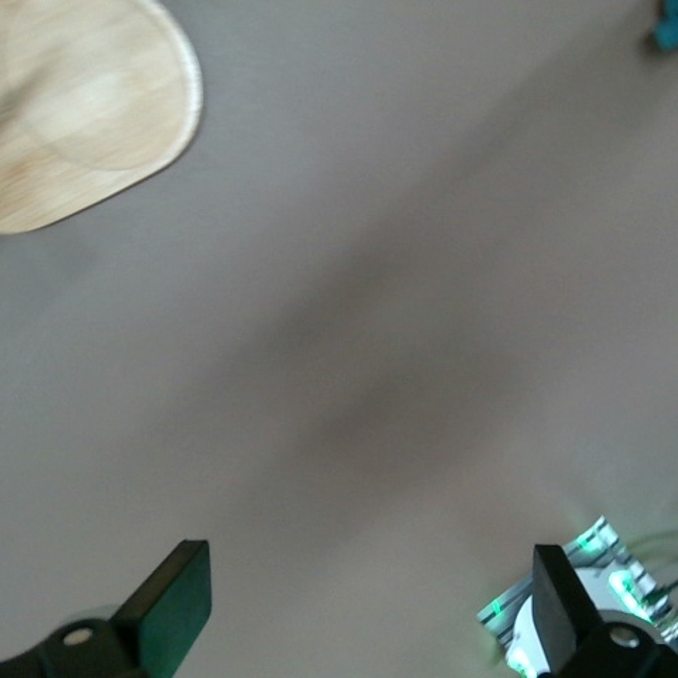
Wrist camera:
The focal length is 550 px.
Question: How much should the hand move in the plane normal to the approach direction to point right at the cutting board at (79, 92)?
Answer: Move the gripper 0.221 m to the left and 0.220 m up.

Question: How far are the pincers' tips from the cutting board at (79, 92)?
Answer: It measures 0.392 m.

